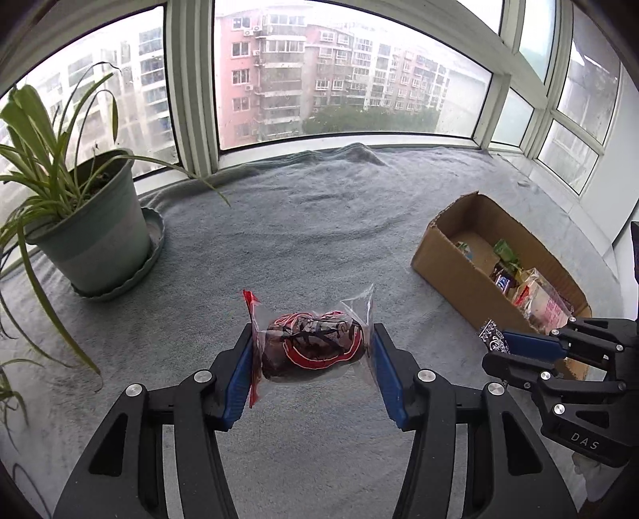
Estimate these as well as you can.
Work out whether the surface at <119, 220> or the surface at <213, 130> is the more distant one. The surface at <213, 130>.
Which one is deeper in the image, the surface at <218, 369> or the surface at <280, 440>? The surface at <280, 440>.
distance from camera to the surface at <242, 389> (centimeters)? Approximately 8.1 centimetres.
ok so the surface at <362, 288> and the surface at <393, 162>, which one is further away from the camera in this shot The surface at <393, 162>.
